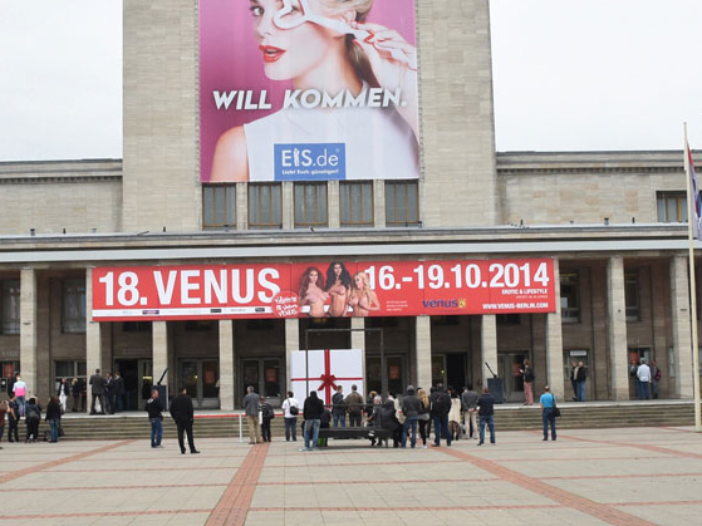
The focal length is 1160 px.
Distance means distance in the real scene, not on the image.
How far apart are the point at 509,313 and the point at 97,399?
17.9m

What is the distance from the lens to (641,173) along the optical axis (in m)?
58.2

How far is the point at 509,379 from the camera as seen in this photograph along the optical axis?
53124mm

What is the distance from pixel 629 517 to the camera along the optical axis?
48.3ft

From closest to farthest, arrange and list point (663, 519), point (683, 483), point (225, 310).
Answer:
point (663, 519)
point (683, 483)
point (225, 310)

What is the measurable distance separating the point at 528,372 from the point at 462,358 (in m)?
5.22

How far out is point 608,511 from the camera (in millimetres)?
15450

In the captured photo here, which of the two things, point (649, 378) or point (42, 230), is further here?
point (42, 230)

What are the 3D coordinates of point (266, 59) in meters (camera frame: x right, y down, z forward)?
(-4.02, -9.69, 54.88)

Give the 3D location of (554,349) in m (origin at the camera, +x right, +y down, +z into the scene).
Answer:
(8.48, 3.61, 48.59)

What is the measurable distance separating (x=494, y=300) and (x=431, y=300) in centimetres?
262

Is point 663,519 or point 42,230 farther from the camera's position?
point 42,230

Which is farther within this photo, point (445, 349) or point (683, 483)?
point (445, 349)

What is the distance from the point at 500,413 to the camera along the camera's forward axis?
41.2 metres

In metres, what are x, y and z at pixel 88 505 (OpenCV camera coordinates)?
(-4.00, 3.69, 17.48)

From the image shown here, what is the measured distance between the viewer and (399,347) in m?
52.5

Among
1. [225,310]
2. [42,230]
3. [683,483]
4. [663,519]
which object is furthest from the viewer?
[42,230]

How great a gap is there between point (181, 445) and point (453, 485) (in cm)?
1150

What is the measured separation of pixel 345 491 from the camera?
1907 centimetres

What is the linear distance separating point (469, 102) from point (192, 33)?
13782 millimetres

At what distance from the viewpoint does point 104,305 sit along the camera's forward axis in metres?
47.8

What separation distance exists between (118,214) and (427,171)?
15.7 m

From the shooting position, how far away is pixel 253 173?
179ft
